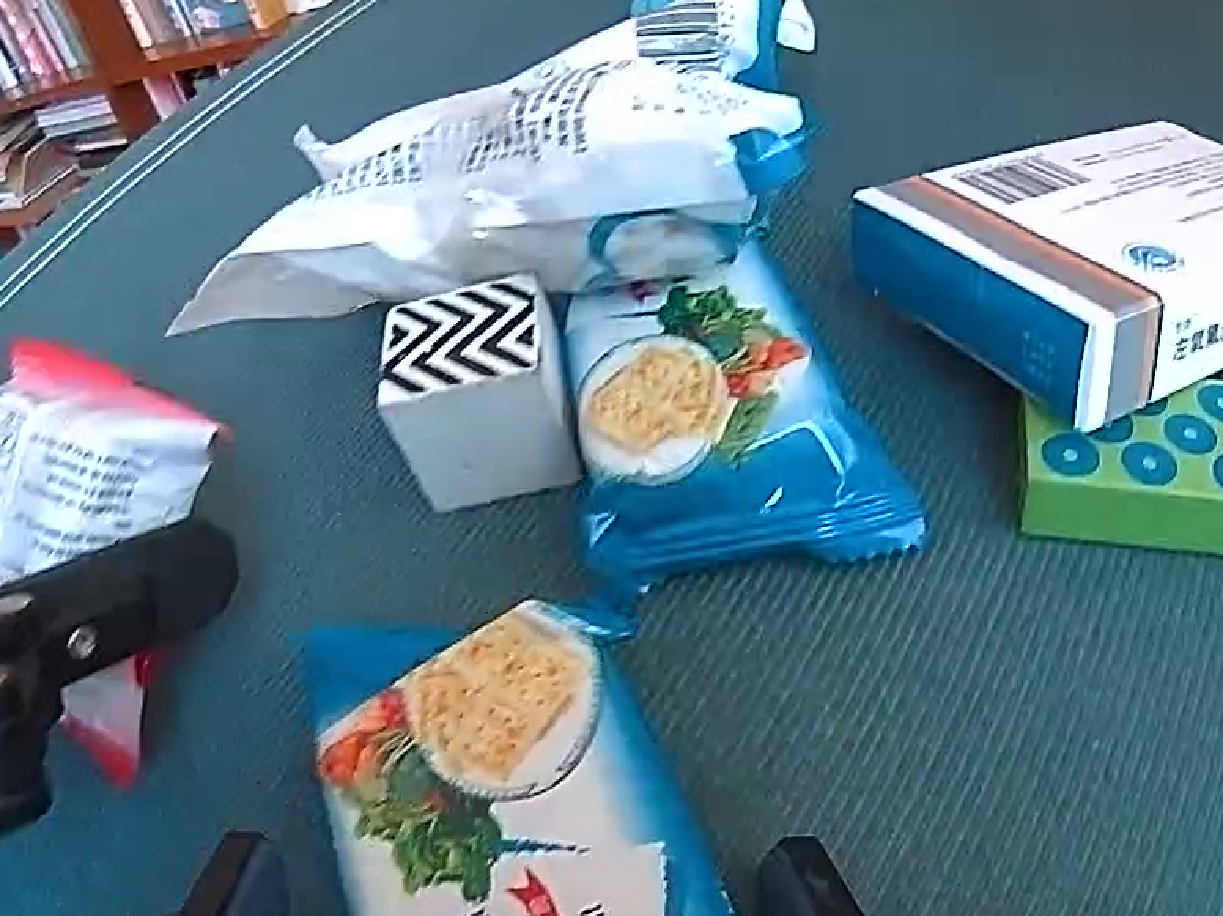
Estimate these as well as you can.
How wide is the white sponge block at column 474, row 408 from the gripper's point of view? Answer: 0.032m
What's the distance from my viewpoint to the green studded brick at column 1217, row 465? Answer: 0.125m
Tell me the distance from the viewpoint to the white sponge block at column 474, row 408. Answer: 0.167m
